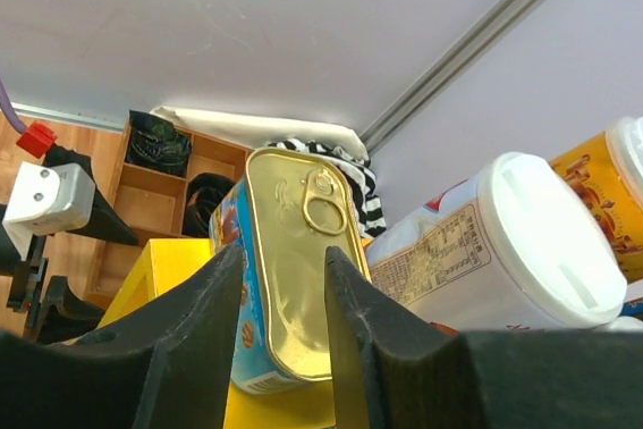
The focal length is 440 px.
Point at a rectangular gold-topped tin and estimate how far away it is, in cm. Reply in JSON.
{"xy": [288, 210], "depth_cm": 19.0}
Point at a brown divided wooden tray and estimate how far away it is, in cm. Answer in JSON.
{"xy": [147, 196], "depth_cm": 59.7}
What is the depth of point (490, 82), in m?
0.635
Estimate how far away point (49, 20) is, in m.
0.527
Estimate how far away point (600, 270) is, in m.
0.150
